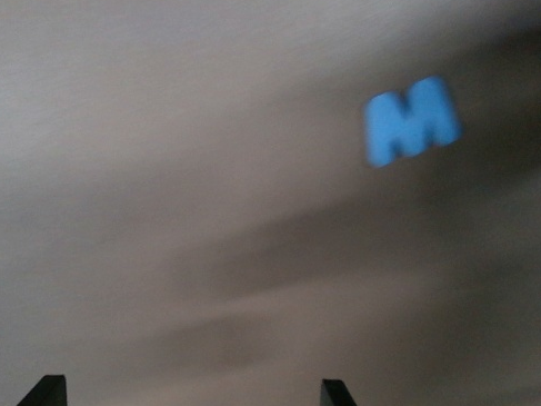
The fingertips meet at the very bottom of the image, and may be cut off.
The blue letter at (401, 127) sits 147 millimeters from the gripper's fingertips.
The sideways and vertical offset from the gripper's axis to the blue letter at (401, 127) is 92 millimeters to the right and 109 millimeters up.
